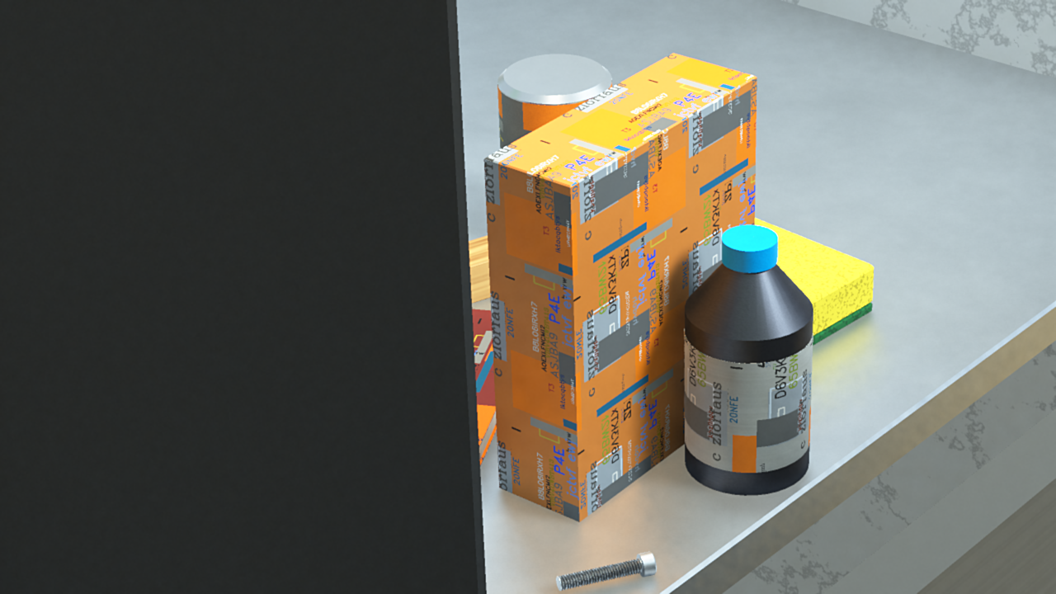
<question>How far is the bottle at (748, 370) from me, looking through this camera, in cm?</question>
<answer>128 centimeters</answer>
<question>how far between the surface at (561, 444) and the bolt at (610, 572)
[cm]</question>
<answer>8 centimeters</answer>
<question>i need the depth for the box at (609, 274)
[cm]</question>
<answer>125 centimeters</answer>
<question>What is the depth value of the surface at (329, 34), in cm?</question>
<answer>85 centimeters</answer>
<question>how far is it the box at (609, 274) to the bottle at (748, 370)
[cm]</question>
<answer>9 centimeters</answer>
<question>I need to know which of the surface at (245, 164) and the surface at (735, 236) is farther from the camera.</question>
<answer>the surface at (735, 236)</answer>
